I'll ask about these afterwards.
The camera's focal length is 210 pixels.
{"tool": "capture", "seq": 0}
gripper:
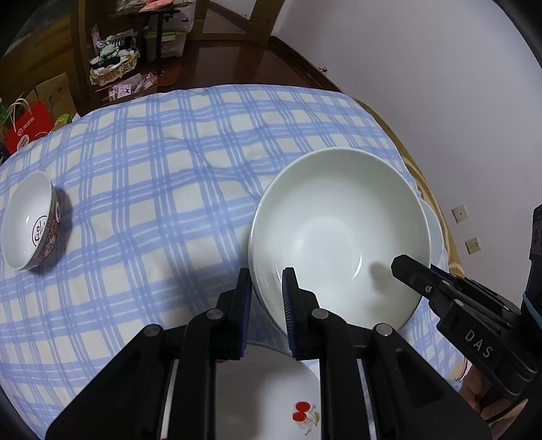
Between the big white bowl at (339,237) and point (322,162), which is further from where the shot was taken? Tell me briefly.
The more distant is the big white bowl at (339,237).
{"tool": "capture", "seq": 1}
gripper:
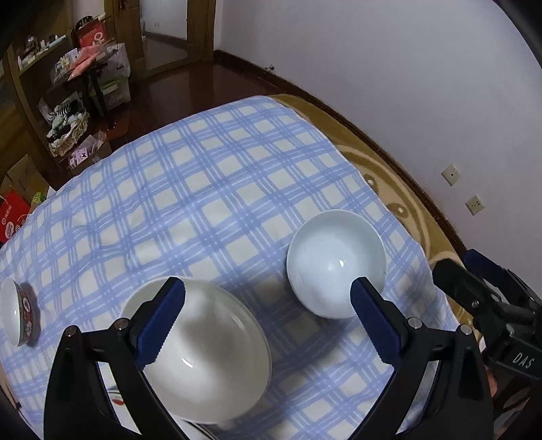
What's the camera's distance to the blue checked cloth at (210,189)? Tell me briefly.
I'd say 269 millimetres.
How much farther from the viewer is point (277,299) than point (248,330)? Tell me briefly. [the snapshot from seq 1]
Estimated 75 millimetres.
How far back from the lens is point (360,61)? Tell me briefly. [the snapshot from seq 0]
The depth is 958 millimetres.
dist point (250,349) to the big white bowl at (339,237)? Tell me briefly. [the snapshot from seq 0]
Approximately 117 millimetres.
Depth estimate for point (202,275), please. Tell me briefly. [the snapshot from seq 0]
Around 181 millimetres.
